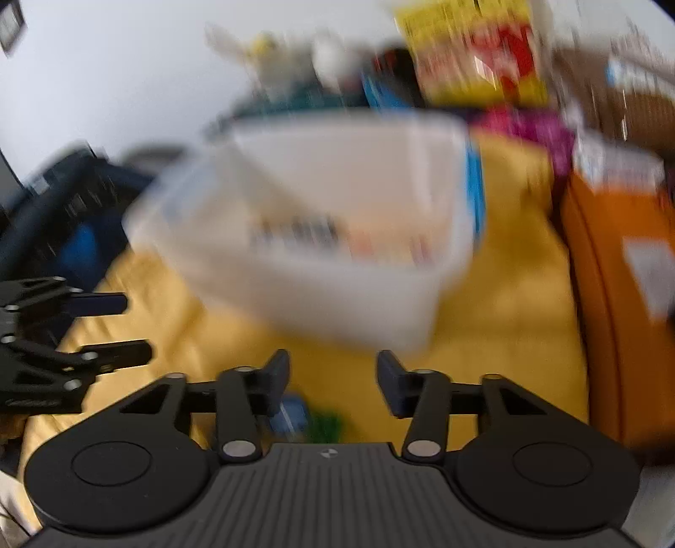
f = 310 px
1. Guess how far the point at 393,162 is from the lens. Answer in centimetres.
28.7 cm
2. How far apart, point to point, are the point at 497,382 and the point at 116,164 (centimetres)?
86.7 cm
3. How far away does the point at 497,382 sit from the point where this was shot (centimetres)?
8.2 cm
4. Which has the larger depth value, the point at 221,141 or the point at 378,403?
the point at 221,141
